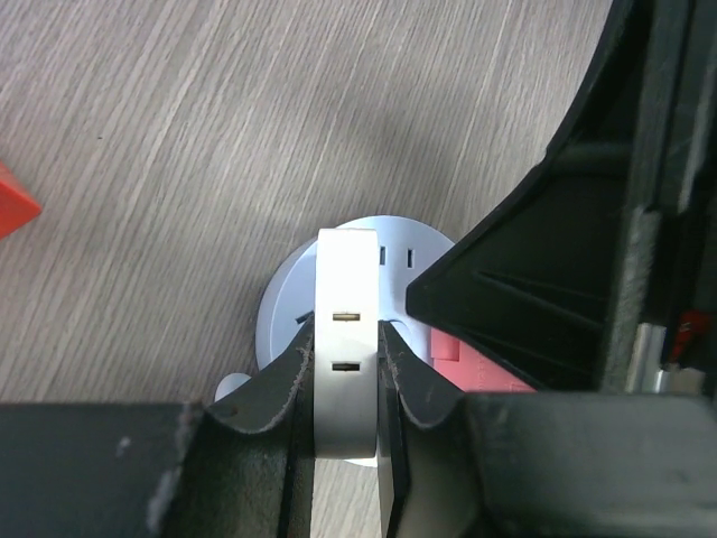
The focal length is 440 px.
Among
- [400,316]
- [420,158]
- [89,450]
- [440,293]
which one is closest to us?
[89,450]

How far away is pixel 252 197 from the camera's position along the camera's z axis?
192mm

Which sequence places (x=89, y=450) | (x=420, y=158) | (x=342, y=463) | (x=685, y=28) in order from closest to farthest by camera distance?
(x=89, y=450) < (x=685, y=28) < (x=342, y=463) < (x=420, y=158)

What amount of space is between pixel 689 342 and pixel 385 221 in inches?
4.40

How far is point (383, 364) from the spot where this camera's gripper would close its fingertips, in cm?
4.5

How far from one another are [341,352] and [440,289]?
0.056 m

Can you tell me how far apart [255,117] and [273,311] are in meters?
0.089

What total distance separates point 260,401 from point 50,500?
5.0cm

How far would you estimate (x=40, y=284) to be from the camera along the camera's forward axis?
0.534 feet

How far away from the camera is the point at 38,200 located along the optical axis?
16.5cm

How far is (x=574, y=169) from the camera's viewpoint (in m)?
0.109

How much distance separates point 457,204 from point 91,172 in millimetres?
167

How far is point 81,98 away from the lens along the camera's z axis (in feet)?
0.564

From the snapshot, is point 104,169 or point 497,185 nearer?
point 104,169

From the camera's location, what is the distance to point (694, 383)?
0.100 meters

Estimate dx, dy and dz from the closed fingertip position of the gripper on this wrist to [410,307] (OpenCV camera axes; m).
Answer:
(0.023, -0.004, 0.019)

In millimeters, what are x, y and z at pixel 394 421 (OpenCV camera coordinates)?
(6, 27, 78)

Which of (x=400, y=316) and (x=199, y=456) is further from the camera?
(x=400, y=316)

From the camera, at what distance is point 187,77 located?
0.612 feet

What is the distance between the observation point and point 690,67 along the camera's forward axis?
8.2 centimetres

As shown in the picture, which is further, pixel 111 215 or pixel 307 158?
pixel 307 158

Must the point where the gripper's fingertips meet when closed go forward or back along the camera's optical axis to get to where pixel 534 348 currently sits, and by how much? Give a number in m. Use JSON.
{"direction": "back", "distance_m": 0.018}

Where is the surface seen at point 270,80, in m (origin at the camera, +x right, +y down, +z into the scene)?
(-0.040, -0.087, 0.199)

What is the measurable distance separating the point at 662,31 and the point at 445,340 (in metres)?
0.117

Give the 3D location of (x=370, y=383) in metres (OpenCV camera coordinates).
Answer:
(0.003, 0.029, 0.112)

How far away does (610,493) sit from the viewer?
0.100 feet

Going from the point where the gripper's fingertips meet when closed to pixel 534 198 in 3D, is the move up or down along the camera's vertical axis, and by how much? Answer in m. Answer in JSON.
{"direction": "up", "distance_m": 0.038}
